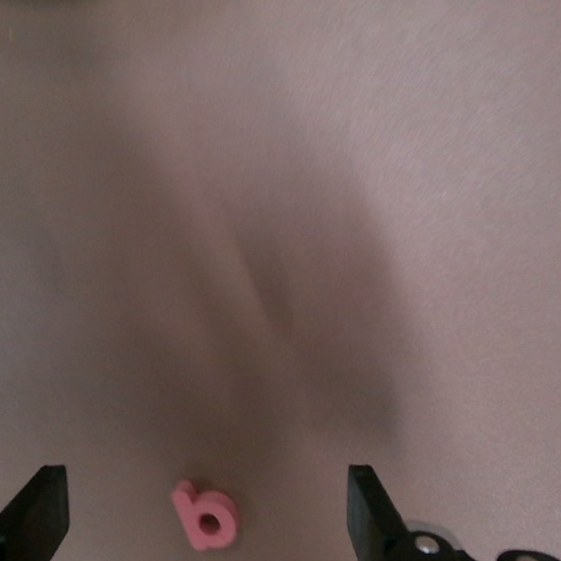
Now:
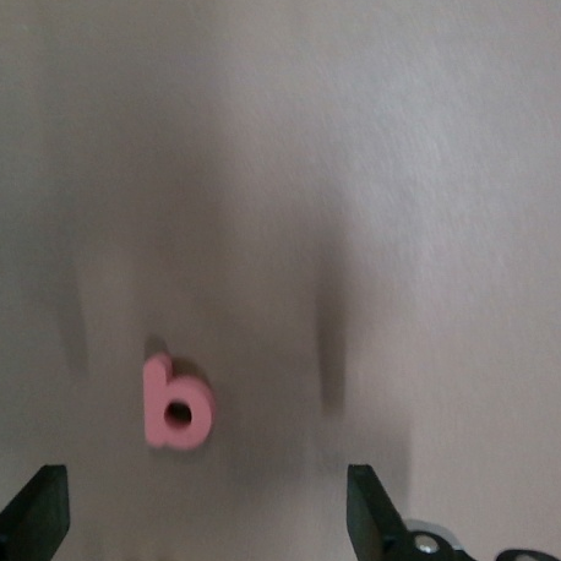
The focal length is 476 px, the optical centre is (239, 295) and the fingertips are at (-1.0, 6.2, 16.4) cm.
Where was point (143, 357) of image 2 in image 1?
[171, 486]
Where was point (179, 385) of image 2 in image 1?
[203, 503]
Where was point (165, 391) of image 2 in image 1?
[193, 508]
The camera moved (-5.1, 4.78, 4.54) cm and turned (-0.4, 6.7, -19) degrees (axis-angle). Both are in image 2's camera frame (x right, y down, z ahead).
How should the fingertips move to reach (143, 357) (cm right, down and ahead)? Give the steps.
Match in image 1: (171, 486)
Lens distortion: small
Without the rotation = (171, 486) rotated by (0.4, -6.7, 19) degrees = (54, 445)
Disparity in x = 54 − 143 = -89 px
Pixels from centre = 54 − 239 = -185 px
Depth = (focal length × move right − pixels from centre × move ahead) ÷ disparity = (476 × (-5.1) − (-185) × 4.54) ÷ (-89) = (-2427.6 − (-839.9)) ÷ (-89) = -1587.7 ÷ (-89) = 17.8 cm
Right of the camera = (x − centre x) × depth ÷ focal length = (143 − 239) × 17.8 ÷ 476 = -3.6 cm
Down from the camera = (y − centre y) × depth ÷ focal length = (357 − 295) × 17.8 ÷ 476 = 2.3 cm
From the fingertips = (right, down, depth) − fingertips = (-3.6, 2.3, 17.8) − (-1.0, 6.2, 16.4) = (-2.6, -3.9, 1.4) cm
Is that point where the fingertips would close? no
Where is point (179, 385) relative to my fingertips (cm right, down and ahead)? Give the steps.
Match in image 1: (203, 503)
Lens distortion: small
Without the rotation = (203, 503) rotated by (0.4, -6.7, 19) degrees = (80, 471)
Disparity in x = 80 − 179 = -99 px
Pixels from centre = 80 − 239 = -159 px
Depth = (focal length × move right − pixels from centre × move ahead) ÷ disparity = (476 × (-5.1) − (-159) × 4.54) ÷ (-99) = (-2427.6 − (-721.86)) ÷ (-99) = -1705.74 ÷ (-99) = 17.2 cm
Right of the camera = (x − centre x) × depth ÷ focal length = (179 − 239) × 17.2 ÷ 476 = -2.2 cm
Down from the camera = (y − centre y) × depth ÷ focal length = (385 − 295) × 17.2 ÷ 476 = 3.3 cm
From the fingertips = (right, down, depth) − fingertips = (-2.2, 3.3, 17.2) − (-1.0, 6.2, 16.4) = (-1.2, -2.9, 0.8) cm
Is that point where the fingertips would close? no
